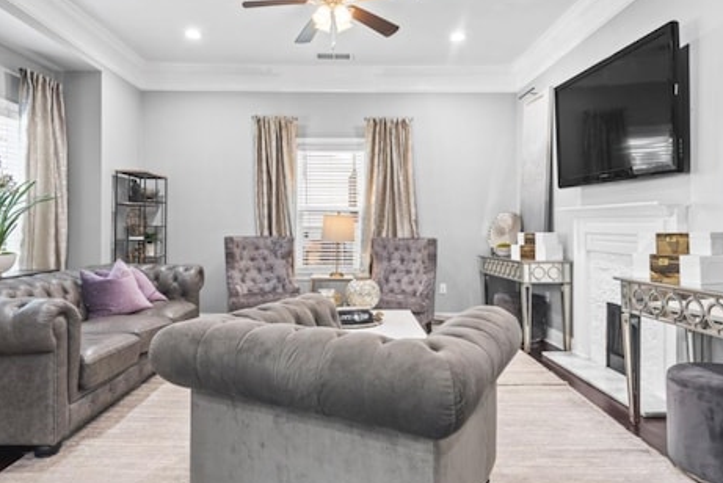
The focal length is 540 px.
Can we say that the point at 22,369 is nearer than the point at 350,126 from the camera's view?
Yes

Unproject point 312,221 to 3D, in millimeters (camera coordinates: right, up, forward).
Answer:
(-551, 222, 6099)

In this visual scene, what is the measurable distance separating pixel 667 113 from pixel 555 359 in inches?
84.3

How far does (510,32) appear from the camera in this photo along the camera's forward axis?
4813mm

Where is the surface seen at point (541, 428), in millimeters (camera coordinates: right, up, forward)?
(971, -1009, 2911)

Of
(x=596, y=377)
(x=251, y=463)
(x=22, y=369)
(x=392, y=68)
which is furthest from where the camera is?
(x=392, y=68)

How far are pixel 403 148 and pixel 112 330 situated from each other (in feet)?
11.9

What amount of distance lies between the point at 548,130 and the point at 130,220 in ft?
13.9

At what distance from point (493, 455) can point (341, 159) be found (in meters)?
4.44

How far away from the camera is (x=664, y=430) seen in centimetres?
289

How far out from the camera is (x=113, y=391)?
10.3 feet

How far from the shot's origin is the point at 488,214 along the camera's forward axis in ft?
19.9

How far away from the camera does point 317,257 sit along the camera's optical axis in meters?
6.11

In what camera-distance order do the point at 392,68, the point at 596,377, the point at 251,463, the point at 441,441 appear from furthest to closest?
1. the point at 392,68
2. the point at 596,377
3. the point at 251,463
4. the point at 441,441

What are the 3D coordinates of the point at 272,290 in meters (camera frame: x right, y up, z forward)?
(-0.89, -0.49, 5.38)

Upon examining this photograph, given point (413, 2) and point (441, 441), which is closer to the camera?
point (441, 441)

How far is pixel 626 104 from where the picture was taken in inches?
141

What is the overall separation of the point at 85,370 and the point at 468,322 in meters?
2.03

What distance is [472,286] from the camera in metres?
6.06

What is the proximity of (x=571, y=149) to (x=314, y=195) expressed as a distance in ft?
9.20

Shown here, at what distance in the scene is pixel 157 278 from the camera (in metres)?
4.70

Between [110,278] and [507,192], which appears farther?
[507,192]

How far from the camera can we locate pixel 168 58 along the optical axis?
565cm
